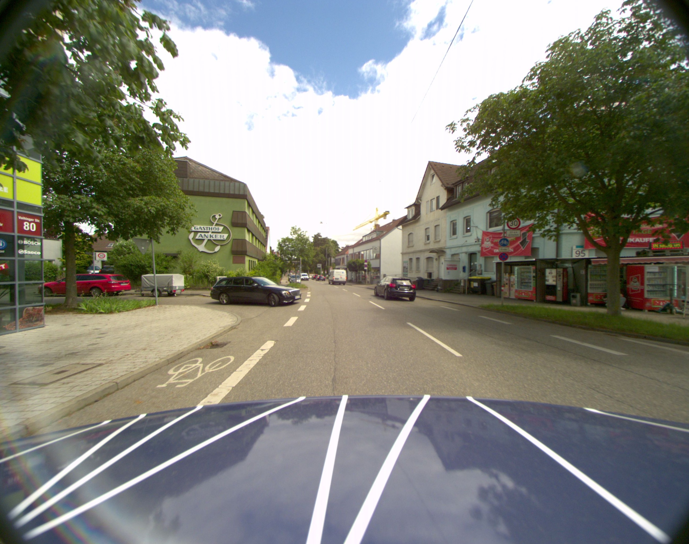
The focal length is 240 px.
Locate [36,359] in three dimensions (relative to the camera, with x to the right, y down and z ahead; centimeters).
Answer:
(-664, 181, 519)

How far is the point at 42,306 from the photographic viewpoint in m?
7.19

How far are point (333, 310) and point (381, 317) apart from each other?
270cm

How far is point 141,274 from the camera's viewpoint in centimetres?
2016

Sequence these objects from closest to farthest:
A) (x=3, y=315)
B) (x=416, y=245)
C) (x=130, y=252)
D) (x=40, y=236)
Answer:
(x=3, y=315), (x=40, y=236), (x=130, y=252), (x=416, y=245)

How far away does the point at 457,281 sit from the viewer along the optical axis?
19941 millimetres

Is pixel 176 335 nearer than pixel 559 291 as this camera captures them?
Yes

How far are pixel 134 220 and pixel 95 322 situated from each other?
4210mm

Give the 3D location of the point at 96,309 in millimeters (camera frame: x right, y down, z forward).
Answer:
(-10112, 1414, 9792)

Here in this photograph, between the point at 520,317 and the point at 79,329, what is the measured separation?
50.6ft

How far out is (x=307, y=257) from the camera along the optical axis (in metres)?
28.1

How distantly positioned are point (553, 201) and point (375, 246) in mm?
28567

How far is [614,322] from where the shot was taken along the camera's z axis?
7.44 metres

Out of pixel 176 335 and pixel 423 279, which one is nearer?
pixel 176 335

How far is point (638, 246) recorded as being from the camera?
1191 cm

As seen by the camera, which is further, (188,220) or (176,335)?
(188,220)

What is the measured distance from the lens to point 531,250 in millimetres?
14607

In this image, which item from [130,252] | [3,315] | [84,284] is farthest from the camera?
[130,252]

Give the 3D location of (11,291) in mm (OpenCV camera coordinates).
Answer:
(-8883, 454, 6433)

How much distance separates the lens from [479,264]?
18694 millimetres

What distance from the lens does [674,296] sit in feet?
32.4

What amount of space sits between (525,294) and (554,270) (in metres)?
1.96

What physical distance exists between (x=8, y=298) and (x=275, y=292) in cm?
764
